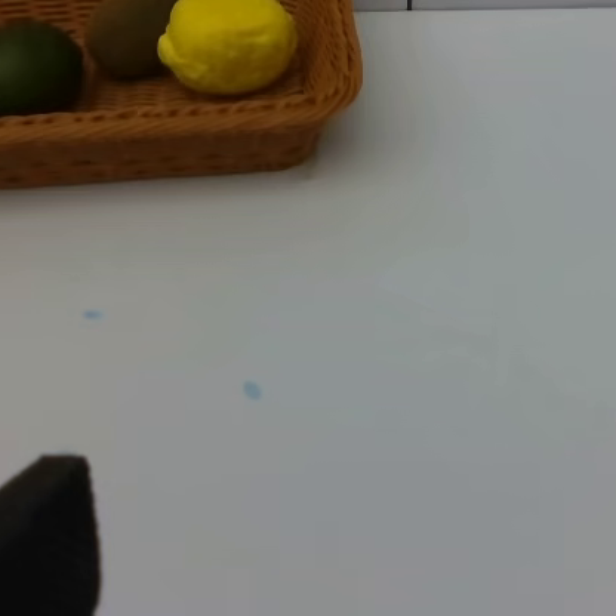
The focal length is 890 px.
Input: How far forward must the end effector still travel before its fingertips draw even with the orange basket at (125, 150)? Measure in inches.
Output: 16 inches.
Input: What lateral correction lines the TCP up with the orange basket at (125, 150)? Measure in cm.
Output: Left: 14 centimetres.
